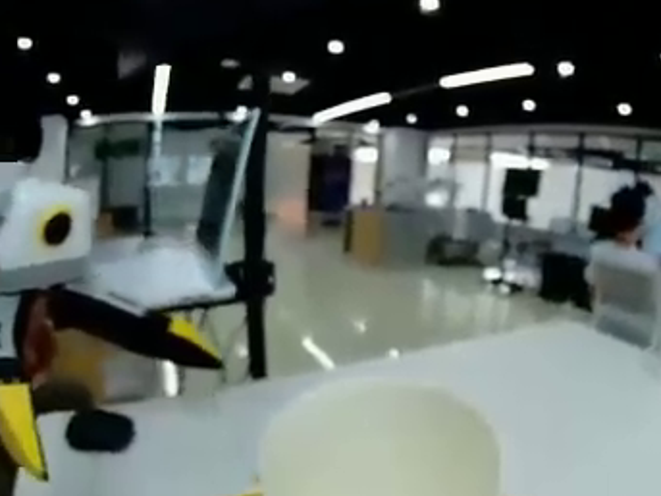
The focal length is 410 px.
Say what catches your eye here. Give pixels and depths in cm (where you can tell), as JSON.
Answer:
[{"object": "white paper cup", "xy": [376, 487]}, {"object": "dark stand", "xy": [253, 255], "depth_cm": 73.8}]

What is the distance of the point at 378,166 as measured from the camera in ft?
20.872

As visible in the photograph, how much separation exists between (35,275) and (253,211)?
53.5 centimetres

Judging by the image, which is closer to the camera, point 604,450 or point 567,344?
point 604,450

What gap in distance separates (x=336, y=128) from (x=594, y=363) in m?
5.966

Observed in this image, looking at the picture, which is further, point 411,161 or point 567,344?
point 411,161

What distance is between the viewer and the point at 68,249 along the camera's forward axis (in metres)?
0.228

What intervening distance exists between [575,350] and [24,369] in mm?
992

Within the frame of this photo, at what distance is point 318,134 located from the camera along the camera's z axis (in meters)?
6.265

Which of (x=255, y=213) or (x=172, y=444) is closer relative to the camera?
(x=172, y=444)

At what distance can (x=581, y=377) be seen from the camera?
0.666 metres

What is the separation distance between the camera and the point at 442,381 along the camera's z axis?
656 millimetres

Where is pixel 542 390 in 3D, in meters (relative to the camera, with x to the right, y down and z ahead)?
(0.374, 0.243, 0.618)

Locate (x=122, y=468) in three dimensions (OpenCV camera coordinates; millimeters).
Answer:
(-256, 245, 386)

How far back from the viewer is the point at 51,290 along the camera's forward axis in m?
0.238

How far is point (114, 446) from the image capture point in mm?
411

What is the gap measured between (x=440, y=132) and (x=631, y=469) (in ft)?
21.463

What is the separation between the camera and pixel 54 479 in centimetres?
34.1
